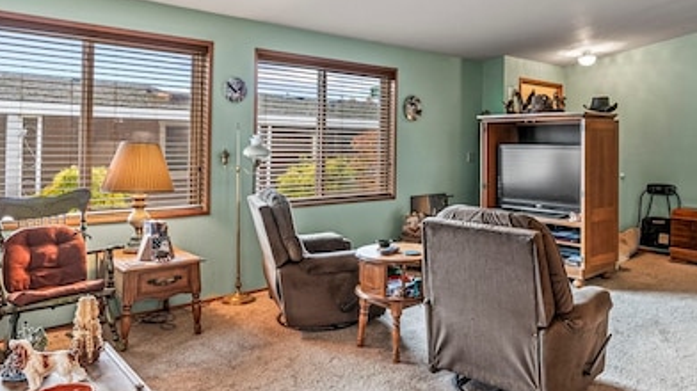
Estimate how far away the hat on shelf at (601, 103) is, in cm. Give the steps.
Edges: (585, 106), (617, 107)
Actual span ~ 32.6 cm
Apparent span = sqrt((617 - 585)**2 + (107 - 106)**2) = 32 px
Focal length ~ 520 px
Distance = focal length * actual span / apparent span = 520 * 32.6 / 32 = 529.8 cm
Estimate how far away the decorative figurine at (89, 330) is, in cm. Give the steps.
Edges: (87, 295), (87, 367)
Actual span ~ 28.1 cm
Apparent span = 367 - 295 = 72 px
Distance = focal length * actual span / apparent span = 520 * 28.1 / 72 = 202.9 cm
